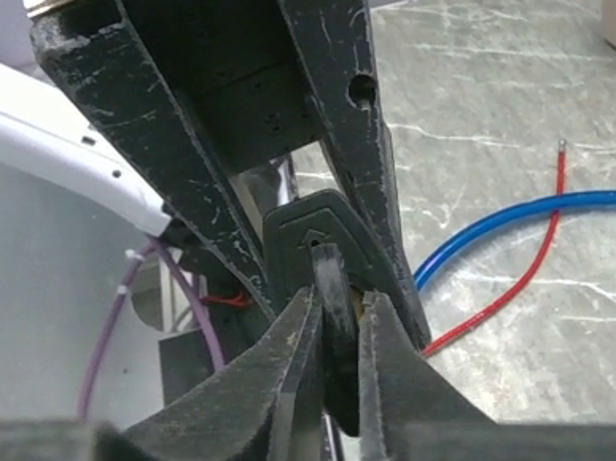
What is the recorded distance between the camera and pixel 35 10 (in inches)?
6.17

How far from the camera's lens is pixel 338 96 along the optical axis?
0.172 metres

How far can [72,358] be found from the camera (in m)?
0.599

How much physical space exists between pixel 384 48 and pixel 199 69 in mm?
530

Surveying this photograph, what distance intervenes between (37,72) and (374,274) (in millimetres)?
673

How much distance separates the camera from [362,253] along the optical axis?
16.6 centimetres

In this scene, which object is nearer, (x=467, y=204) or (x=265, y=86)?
(x=265, y=86)

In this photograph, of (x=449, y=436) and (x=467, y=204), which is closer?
(x=449, y=436)

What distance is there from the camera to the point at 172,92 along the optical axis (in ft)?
0.547

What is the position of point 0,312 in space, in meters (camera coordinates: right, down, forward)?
(-0.269, 0.072, 0.635)

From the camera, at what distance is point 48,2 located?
0.157 meters

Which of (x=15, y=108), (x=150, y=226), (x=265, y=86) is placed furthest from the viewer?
(x=150, y=226)

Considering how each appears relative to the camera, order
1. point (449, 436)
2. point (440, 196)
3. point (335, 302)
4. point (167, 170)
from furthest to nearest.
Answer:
point (440, 196) → point (167, 170) → point (335, 302) → point (449, 436)

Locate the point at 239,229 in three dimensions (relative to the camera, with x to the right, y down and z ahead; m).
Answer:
(-0.018, 0.000, 0.185)

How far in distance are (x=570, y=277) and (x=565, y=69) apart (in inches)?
8.35

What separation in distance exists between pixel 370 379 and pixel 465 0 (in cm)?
66.5

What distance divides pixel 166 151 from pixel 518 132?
1.628ft

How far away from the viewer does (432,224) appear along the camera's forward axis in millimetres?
587

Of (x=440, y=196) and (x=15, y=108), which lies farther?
(x=440, y=196)

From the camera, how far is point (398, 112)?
64.5 centimetres

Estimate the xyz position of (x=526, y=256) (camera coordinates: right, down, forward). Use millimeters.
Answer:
(180, 22, 556)

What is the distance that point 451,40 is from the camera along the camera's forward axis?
67.0 cm

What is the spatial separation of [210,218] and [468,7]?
1.908 ft
